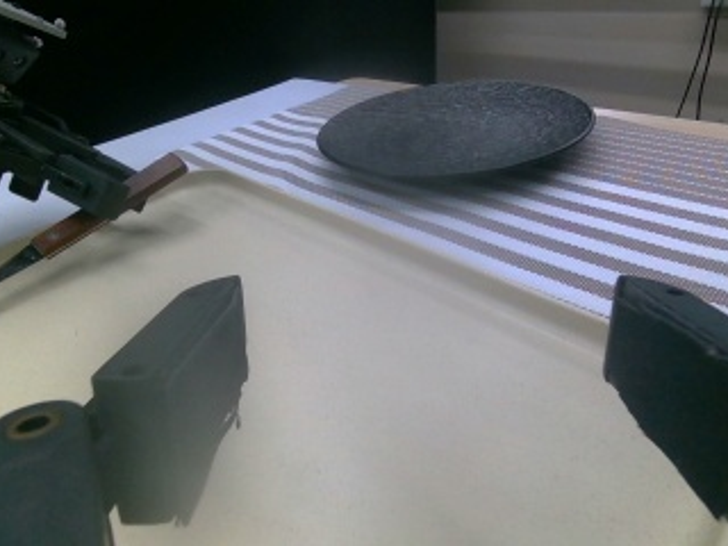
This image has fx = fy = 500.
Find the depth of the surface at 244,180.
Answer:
It's roughly 360 millimetres from the lens.
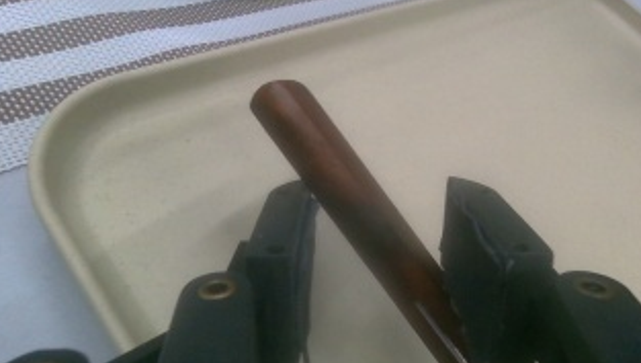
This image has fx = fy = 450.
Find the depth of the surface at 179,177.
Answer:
It's roughly 129 millimetres from the lens.
